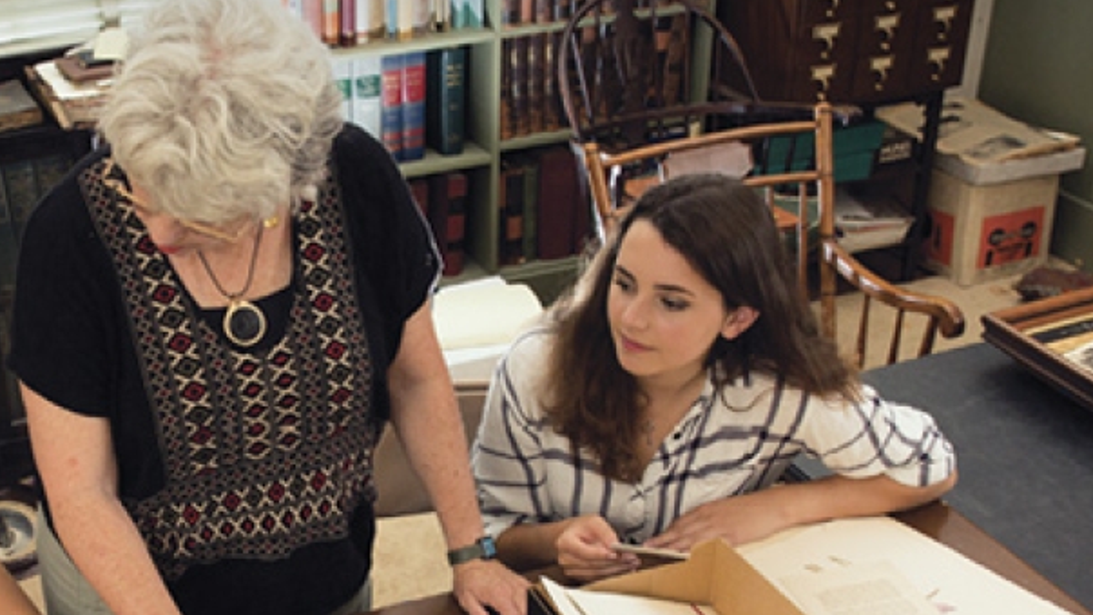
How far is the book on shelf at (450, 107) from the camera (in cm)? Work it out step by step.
Edge pixels: (447, 48), (447, 154)
Actual size ≈ 29.7 cm
Size in pixels = 154 - 48 = 106 px
Focal length ≈ 1530 px
Distance from the camera = focal length · actual size / size in pixels = 1530 · 29.7 / 106 = 428.7 cm
